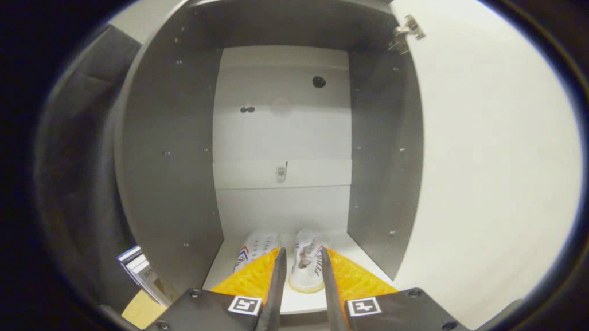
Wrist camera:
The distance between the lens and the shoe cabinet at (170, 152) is 22.9 cm.
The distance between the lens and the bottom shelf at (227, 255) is 36.4 cm.
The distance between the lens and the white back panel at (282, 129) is 43.9 cm.
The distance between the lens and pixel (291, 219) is 45.9 cm.
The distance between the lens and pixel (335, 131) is 45.2 cm.
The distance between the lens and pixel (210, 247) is 33.8 cm.
